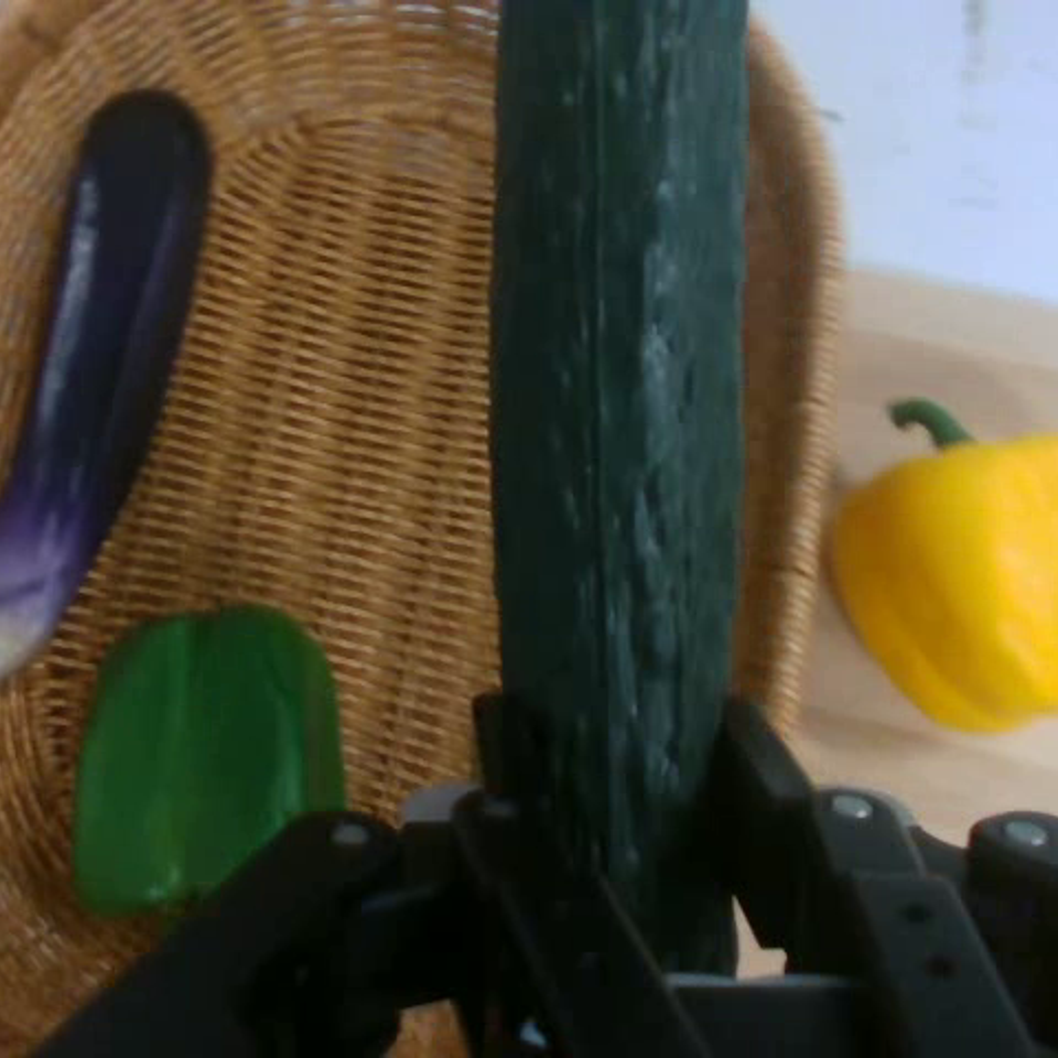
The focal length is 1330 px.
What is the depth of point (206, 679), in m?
0.35
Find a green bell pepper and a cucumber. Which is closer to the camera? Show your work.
Green bell pepper: at (203, 757), depth ≈ 34.0 cm
Cucumber: at (616, 419), depth ≈ 15.0 cm
Comparison: 15.0 < 34.0
Closer: cucumber
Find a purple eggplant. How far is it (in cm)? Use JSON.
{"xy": [76, 419], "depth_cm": 39.4}
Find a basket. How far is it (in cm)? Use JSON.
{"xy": [373, 395], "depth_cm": 41.8}
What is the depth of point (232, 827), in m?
0.33
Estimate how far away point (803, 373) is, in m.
0.35
